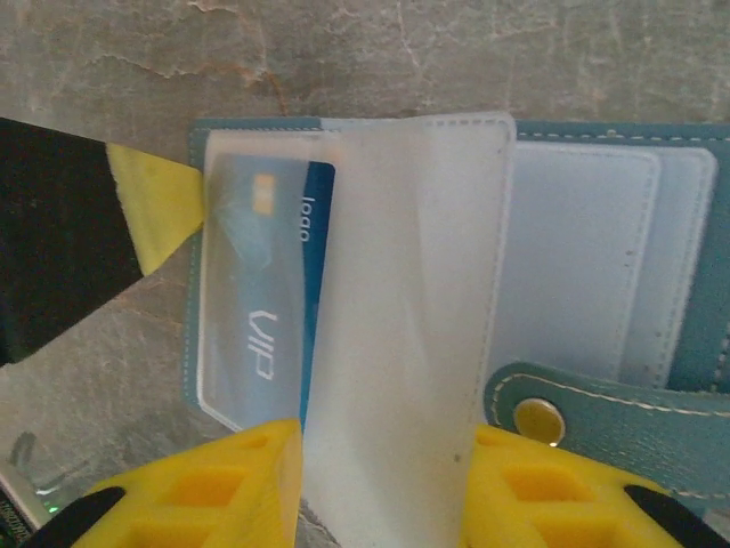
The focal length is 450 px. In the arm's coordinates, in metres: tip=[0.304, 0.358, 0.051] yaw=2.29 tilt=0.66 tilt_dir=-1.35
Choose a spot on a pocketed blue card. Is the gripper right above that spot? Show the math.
Pocketed blue card: at (257, 296)
Going straight down, the gripper lands at: (394, 420)
Offset right in the image ≈ -0.053 m
Offset up in the image ≈ 0.021 m
Image right, in the arm's axes = (cos(yaw), sin(yaw)) = (cos(2.29), sin(2.29)) = (-0.659, 0.752)
Image up, in the arm's axes = (-sin(yaw), cos(yaw)) = (-0.752, -0.659)
Move = offset right · image right + offset up · image up = -0.053 · (-0.659, 0.752) + 0.021 · (-0.752, -0.659) = (0.019, -0.054) m
Target = tip + move = (0.304, 0.358) + (0.019, -0.054) = (0.323, 0.304) m
Distance to move = √(0.019² + (-0.054)²) = 0.057 m
Lined up (within 0.02 m)? 0.057 ≥ 0.02, so no
